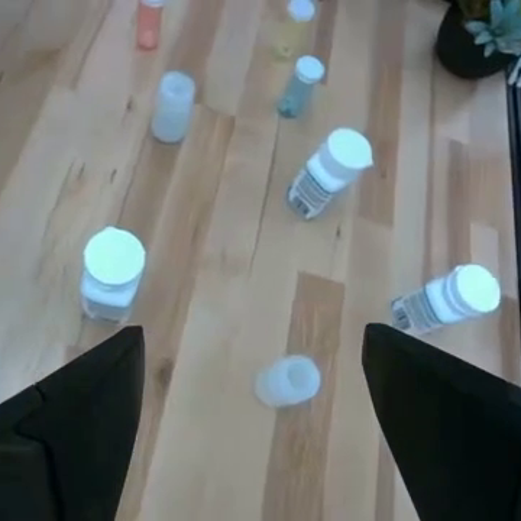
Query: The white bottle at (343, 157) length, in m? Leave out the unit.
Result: 0.087
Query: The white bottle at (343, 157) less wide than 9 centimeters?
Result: yes
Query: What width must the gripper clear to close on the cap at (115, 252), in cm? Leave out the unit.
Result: 3.8
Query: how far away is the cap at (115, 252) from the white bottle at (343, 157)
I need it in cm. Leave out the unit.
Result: 19.9
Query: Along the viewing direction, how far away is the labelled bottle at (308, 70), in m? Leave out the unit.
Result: 0.432
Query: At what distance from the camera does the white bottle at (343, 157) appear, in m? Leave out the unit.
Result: 0.374
